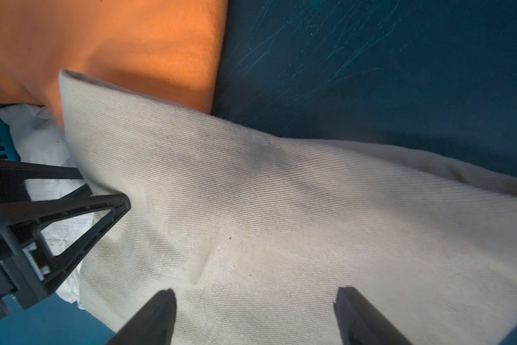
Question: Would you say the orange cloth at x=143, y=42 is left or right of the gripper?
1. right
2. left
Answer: 2

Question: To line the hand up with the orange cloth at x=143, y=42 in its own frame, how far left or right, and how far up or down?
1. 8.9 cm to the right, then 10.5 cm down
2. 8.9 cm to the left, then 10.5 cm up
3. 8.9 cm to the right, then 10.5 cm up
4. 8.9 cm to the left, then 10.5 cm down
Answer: 2

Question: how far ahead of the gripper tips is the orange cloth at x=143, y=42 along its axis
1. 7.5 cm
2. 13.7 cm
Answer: 2

